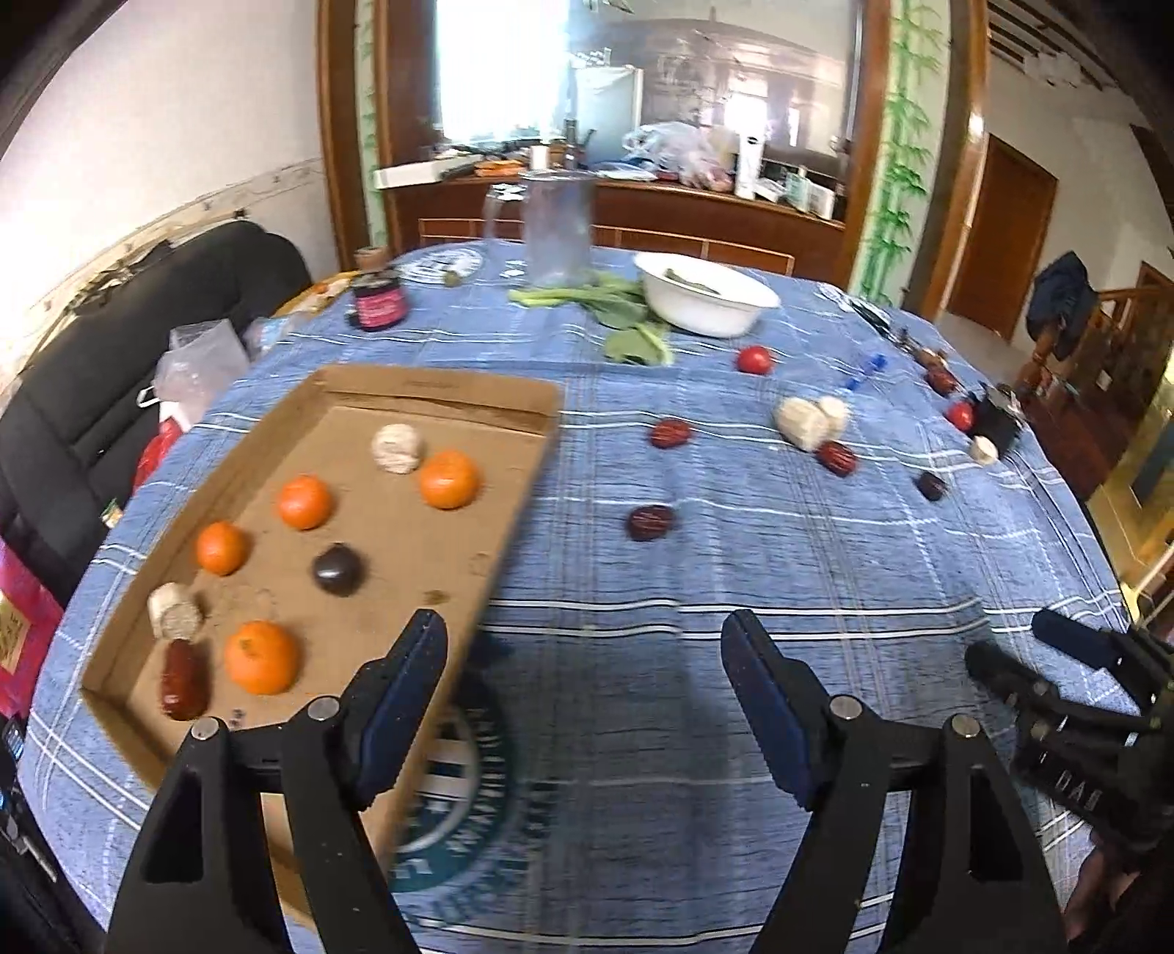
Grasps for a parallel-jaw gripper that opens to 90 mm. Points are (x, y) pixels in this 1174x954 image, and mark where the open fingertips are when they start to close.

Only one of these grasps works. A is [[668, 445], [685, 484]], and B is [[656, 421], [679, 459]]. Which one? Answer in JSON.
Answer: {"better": "B", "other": "finger_hits_object"}

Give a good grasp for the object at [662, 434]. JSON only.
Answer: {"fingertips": [[632, 440], [703, 438]]}

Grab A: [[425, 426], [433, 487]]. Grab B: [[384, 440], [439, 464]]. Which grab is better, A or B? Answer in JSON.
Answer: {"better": "B", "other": "slips"}

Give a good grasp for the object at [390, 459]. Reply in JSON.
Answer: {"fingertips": [[370, 460], [430, 465]]}

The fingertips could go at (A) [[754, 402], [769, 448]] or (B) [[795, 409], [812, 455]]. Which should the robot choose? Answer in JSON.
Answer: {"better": "B", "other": "misses"}

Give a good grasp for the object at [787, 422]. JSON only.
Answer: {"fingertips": [[755, 415], [858, 448]]}

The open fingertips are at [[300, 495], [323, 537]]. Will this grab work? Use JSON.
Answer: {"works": true}

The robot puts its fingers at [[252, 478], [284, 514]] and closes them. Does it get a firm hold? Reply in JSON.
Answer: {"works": false, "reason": "misses"}

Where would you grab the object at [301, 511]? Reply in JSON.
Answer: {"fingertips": [[275, 539], [346, 491]]}

